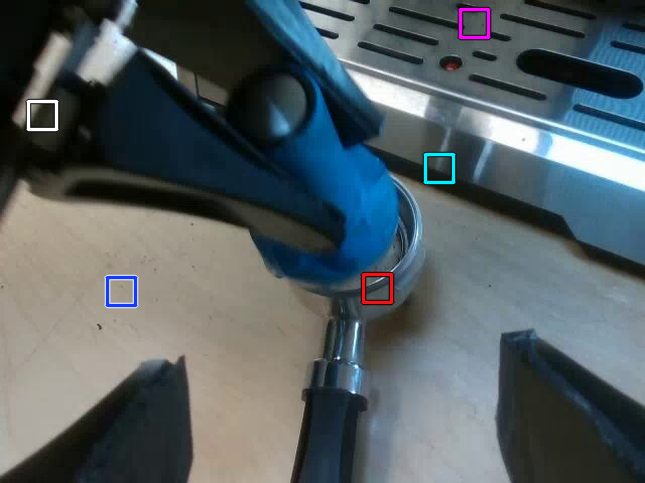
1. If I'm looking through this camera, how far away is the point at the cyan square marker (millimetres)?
~297 mm
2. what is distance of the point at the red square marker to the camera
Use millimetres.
~224 mm
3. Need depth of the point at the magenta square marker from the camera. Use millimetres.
~309 mm
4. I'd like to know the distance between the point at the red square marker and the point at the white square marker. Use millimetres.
~129 mm
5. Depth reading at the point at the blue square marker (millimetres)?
~313 mm
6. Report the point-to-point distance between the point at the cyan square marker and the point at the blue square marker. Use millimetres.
~170 mm
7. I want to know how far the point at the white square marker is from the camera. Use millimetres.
~129 mm
